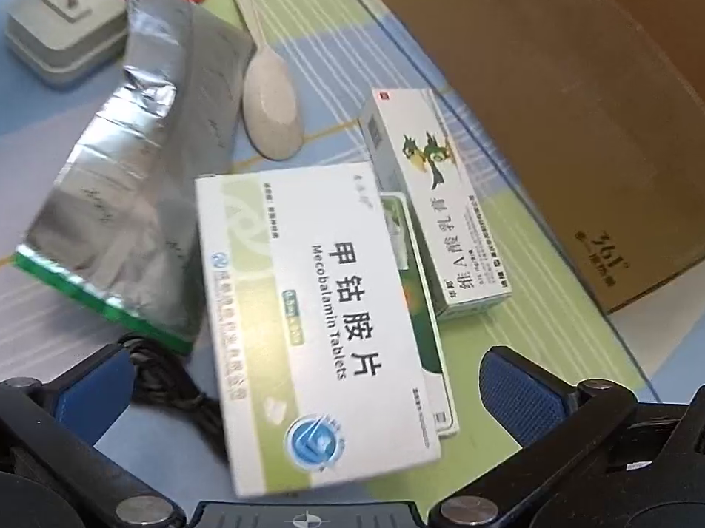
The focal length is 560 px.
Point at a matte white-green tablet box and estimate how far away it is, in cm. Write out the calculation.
Position in the image: (307, 328)
Opposite edges: (214, 339), (413, 312)
Apparent size = √((413 − 214)² + (339 − 312)²) = 201 px
True size ≈ 7.1 cm
Distance = focal length × true size / apparent size = 560 × 7.1 / 201 = 19.8 cm
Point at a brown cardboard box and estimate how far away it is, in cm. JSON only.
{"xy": [566, 18], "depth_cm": 23.9}
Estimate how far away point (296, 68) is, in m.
0.32
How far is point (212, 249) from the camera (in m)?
0.20
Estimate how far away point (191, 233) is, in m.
0.23
